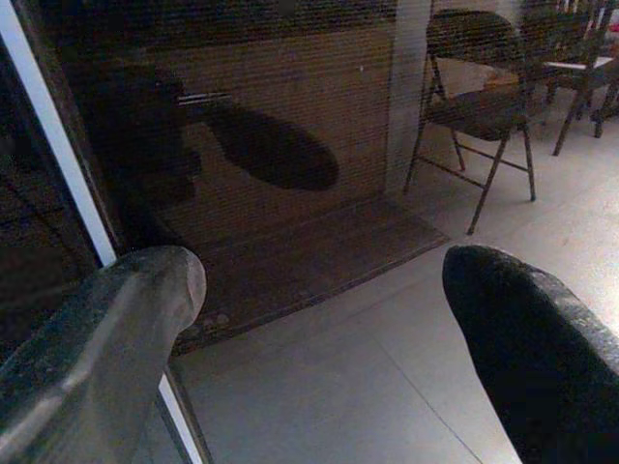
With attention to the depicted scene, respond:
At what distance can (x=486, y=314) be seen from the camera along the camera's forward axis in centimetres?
7.7

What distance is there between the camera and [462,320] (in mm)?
89

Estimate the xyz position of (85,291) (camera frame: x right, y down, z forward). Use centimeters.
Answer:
(-3.9, 1.1, 6.7)

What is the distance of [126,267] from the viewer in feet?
0.25

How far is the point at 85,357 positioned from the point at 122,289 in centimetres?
1.6

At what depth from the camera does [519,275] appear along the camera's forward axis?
2.92 inches

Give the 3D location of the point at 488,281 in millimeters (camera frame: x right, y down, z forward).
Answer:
(36, 11, 78)

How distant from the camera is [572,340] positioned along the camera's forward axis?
65mm

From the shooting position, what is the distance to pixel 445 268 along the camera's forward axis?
0.10 metres

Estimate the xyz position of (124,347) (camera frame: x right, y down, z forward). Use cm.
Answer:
(-3.0, 2.0, 6.4)

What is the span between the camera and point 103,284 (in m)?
0.07

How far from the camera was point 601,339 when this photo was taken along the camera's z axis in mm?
64

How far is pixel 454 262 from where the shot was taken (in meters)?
0.10
